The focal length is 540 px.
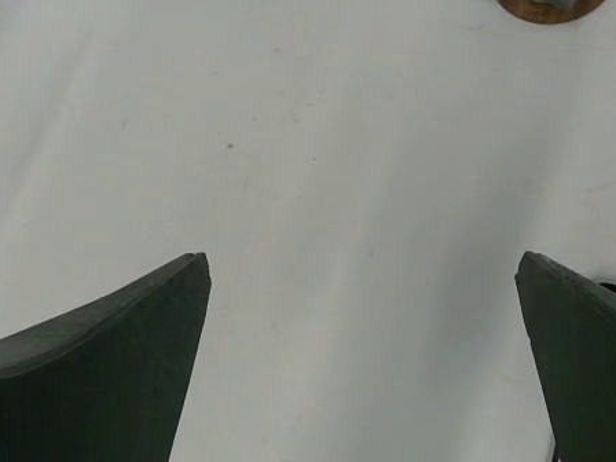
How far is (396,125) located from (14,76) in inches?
14.57

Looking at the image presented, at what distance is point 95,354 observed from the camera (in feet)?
0.307

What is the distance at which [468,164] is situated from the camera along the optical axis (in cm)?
37.0

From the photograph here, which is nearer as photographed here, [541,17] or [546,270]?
[546,270]

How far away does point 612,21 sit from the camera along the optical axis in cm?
35.3

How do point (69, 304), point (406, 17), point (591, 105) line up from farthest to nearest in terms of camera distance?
point (69, 304)
point (406, 17)
point (591, 105)

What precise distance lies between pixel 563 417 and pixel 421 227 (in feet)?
0.867

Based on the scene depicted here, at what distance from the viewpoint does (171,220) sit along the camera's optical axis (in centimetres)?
44.1

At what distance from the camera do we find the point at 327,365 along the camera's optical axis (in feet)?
1.243

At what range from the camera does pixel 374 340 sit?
0.371m

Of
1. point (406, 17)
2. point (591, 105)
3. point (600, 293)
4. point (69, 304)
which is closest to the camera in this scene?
point (600, 293)

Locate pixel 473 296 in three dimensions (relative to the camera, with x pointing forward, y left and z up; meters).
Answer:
(0.353, -0.111, -0.044)

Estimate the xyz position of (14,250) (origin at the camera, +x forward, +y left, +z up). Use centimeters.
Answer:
(48.6, 24.9, -1.6)

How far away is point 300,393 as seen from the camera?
382 mm

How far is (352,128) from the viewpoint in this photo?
0.405 metres

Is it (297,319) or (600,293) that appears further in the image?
(297,319)

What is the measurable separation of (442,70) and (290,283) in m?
0.194

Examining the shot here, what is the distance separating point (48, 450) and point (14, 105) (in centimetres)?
51.5

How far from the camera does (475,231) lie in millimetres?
360

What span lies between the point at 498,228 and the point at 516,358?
0.085 meters

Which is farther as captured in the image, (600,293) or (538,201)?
(538,201)

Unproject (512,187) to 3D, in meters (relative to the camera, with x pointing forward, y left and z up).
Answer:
(0.357, -0.141, 0.030)

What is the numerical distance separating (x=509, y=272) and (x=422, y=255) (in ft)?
0.195
